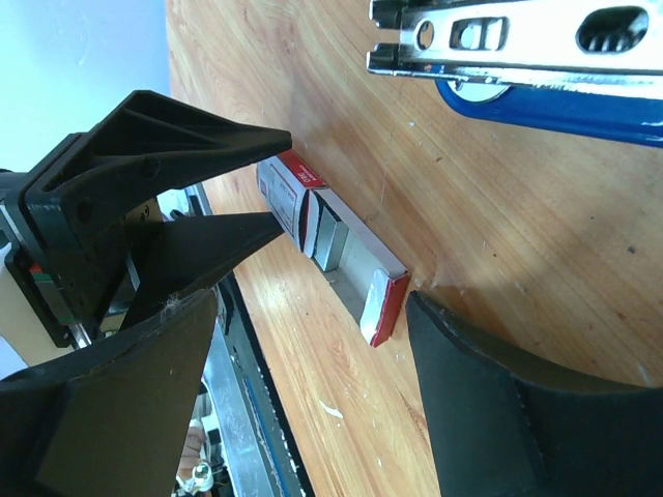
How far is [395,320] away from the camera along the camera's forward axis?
0.163 metres

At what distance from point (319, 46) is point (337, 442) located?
226mm

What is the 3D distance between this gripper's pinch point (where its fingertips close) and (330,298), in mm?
75

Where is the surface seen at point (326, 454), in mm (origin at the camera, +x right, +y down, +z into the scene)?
(-1, 143, 275)

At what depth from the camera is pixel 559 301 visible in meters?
0.099

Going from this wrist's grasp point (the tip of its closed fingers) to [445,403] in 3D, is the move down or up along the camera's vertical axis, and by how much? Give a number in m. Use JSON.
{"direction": "down", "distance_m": 0.021}

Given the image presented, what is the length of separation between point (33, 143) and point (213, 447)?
64.7cm

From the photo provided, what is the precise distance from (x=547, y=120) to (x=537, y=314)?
50 millimetres

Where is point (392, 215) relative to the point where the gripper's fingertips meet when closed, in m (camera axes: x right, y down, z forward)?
(0.031, -0.031, 0.008)

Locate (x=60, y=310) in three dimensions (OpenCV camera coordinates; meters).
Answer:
(-0.104, 0.025, 0.154)

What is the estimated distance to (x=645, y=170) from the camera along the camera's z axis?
7.8 centimetres

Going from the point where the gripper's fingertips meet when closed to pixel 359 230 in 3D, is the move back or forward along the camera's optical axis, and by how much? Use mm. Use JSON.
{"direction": "forward", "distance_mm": 19}

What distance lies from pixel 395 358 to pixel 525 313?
7.5 centimetres

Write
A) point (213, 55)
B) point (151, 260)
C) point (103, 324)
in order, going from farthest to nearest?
point (213, 55) → point (151, 260) → point (103, 324)

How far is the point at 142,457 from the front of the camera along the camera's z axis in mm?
91

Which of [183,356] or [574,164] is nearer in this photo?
[574,164]

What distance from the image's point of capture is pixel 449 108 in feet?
0.395

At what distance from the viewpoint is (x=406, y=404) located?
17.2 cm

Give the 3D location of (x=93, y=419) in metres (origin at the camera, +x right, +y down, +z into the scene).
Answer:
(-0.042, 0.031, 0.072)

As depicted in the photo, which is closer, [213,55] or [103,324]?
[103,324]

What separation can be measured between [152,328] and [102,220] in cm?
6.4

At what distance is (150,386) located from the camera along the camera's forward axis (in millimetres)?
95

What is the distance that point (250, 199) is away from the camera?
0.329m

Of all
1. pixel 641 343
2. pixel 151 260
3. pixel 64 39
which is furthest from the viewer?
pixel 64 39

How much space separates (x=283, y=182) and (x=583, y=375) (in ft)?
0.563

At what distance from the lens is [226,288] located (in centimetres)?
47.6

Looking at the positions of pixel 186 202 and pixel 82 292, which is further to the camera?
pixel 186 202
